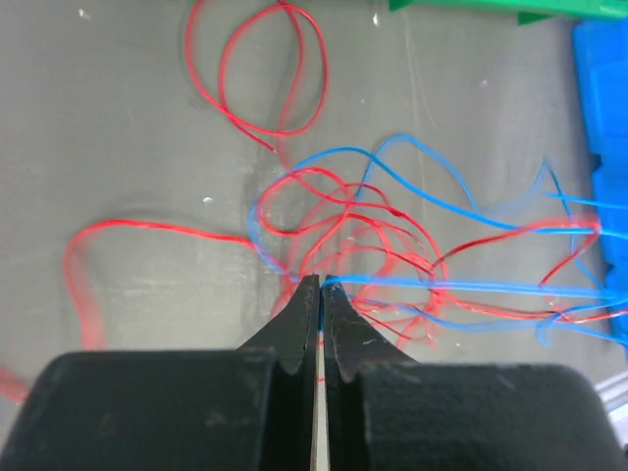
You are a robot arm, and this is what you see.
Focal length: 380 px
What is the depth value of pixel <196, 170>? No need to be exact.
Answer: 22 cm
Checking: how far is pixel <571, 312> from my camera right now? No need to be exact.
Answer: 46 cm
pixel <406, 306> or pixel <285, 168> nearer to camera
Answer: Pixel <285, 168>
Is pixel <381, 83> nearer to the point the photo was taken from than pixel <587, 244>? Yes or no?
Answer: Yes
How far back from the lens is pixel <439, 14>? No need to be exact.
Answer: 27 cm
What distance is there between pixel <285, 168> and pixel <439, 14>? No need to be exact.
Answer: 16 cm
